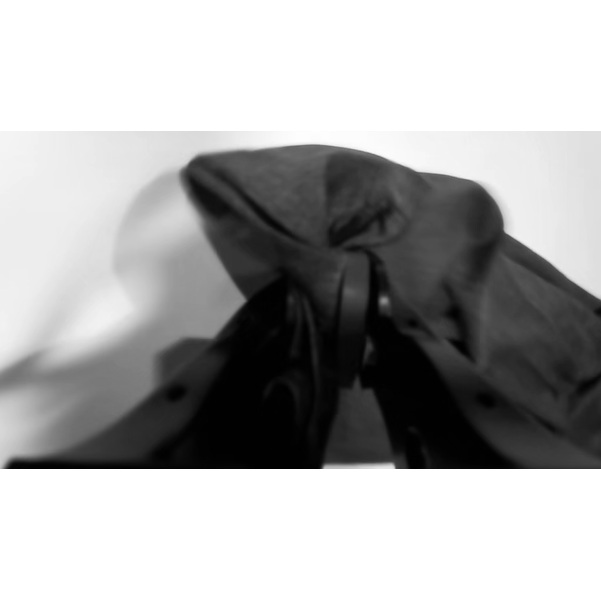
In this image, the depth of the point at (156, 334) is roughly 130 mm.
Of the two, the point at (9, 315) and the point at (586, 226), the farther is the point at (586, 226).
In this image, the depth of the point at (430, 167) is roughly 177 mm.
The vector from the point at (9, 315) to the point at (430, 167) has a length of 198 mm.
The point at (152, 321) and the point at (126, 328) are 8 mm apart.
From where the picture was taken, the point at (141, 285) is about 125 mm away.
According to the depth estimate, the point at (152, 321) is 128 mm from the camera.
